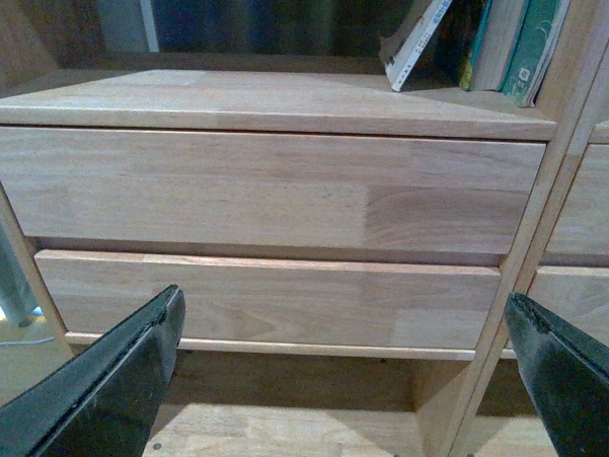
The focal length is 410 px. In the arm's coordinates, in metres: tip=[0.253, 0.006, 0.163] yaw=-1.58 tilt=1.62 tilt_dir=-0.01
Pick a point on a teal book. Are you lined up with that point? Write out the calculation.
Teal book: at (527, 82)
Going straight down, the gripper lands at: (333, 432)
Offset right in the picture: about 0.214 m
Offset up in the picture: about 0.344 m
Picture right, in the arm's axes = (cos(yaw), sin(yaw)) = (cos(-1.58), sin(-1.58)) = (-0.009, -1.000)
Picture up, in the arm's axes = (-sin(yaw), cos(yaw)) = (1.000, -0.009)
Move = offset right * picture right + offset up * picture up = 0.214 * (-0.009, -1.000) + 0.344 * (1.000, -0.009) = (0.342, -0.217) m
New position = tip + move = (0.253, 0.006) + (0.342, -0.217) = (0.595, -0.211) m
Distance to move = sqrt(0.342^2 + (-0.217)^2) = 0.405 m
Lined up (within 0.02 m)? 0.405 >= 0.02, so no
